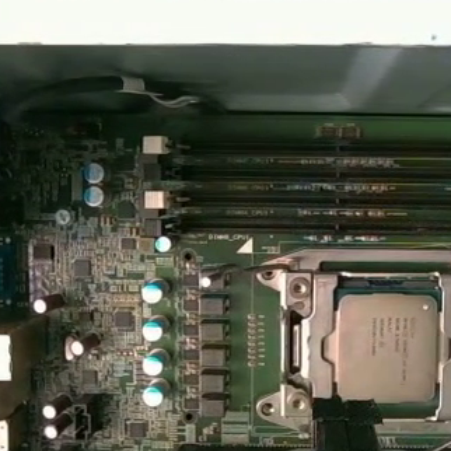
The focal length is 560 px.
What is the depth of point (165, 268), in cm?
22.2
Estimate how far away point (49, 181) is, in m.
0.22
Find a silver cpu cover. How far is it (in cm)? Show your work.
Pixel: (398, 335)
Edge pixels: (384, 430), (386, 249)
Size in pixels = √((386 - 384)² + (430 - 249)²) = 181 px
Actual size ≈ 7.2 cm
Distance from the camera = focal length × actual size / size in pixels = 560 × 7.2 / 181 = 22.3 cm
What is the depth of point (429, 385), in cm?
21.6
